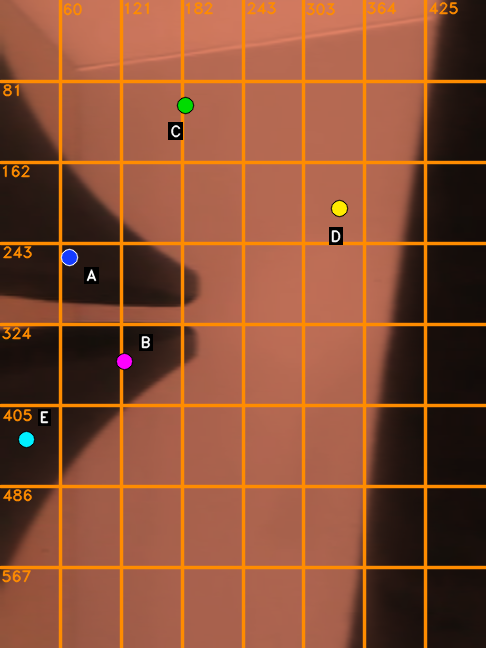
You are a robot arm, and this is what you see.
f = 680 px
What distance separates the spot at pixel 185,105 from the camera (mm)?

773

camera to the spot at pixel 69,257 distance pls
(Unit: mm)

75

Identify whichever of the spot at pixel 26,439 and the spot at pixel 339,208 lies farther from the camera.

spot at pixel 339,208

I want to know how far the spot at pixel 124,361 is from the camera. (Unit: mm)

90

